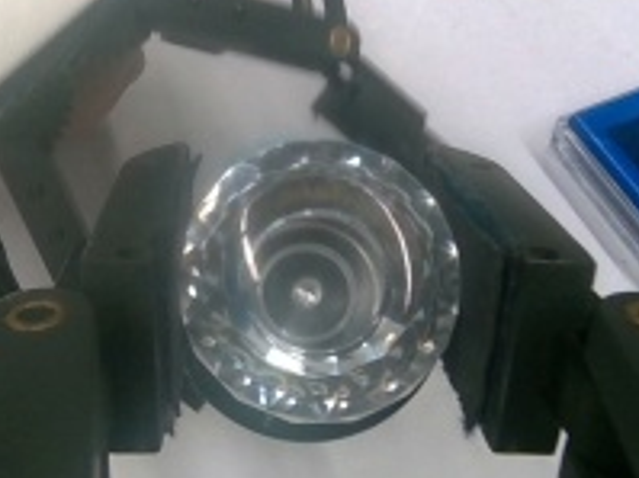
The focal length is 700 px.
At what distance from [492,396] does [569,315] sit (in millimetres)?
14

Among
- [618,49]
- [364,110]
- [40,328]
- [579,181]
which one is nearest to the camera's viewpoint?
[40,328]

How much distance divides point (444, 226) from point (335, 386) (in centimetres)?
2.3

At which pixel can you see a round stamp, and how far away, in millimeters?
[316, 280], 86 millimeters

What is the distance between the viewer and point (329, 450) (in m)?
0.195

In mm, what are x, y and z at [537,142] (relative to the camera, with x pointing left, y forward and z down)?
(-73, 242, -33)

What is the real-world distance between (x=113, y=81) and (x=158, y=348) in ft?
0.373

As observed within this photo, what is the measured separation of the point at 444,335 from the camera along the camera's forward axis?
0.085m

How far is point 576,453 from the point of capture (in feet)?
0.259

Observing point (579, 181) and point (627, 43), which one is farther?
point (627, 43)

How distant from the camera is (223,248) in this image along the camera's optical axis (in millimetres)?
84

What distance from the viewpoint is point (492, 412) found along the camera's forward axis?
8.6 centimetres

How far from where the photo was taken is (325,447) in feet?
0.642

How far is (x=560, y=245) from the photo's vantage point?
0.266ft

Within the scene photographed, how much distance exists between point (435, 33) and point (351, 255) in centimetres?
20.2

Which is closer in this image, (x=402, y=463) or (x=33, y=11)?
(x=33, y=11)

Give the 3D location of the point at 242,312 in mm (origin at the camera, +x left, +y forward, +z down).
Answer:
(9, 83, 9)

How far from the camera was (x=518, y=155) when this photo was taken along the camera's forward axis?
240 mm
